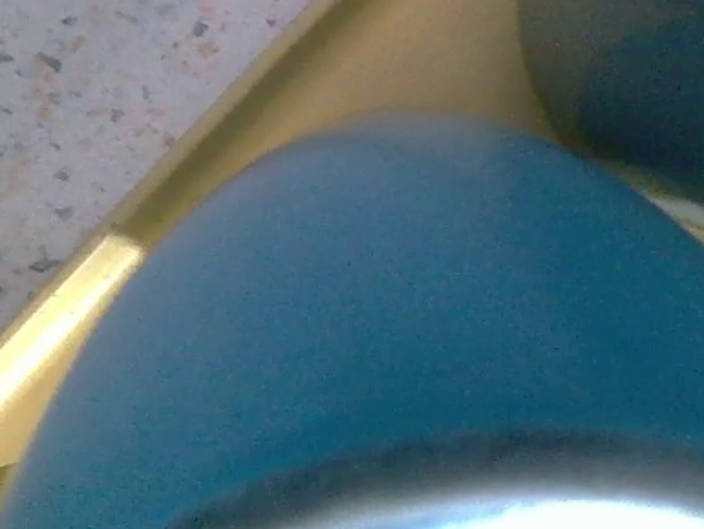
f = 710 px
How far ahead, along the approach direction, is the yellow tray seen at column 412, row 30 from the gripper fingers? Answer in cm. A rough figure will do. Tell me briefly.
6cm ahead.
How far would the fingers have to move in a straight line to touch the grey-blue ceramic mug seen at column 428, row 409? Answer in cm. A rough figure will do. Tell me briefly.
About 5cm straight-line.
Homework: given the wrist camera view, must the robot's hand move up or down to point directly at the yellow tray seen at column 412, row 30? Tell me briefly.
Up, in its own frame.
